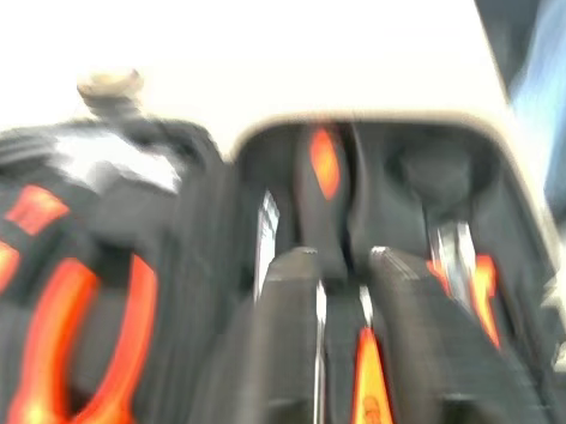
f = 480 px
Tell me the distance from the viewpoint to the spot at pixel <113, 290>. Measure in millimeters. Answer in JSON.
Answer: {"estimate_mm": 207}
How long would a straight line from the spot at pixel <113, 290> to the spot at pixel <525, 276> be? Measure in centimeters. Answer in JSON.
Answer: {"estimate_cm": 17.2}
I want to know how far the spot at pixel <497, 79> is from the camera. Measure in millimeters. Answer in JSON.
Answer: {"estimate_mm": 300}
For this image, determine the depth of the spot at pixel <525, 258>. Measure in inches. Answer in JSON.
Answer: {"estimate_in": 7.6}
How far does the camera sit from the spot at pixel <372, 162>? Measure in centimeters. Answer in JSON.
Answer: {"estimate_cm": 23.3}
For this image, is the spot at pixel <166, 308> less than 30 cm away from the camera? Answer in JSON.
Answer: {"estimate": true}
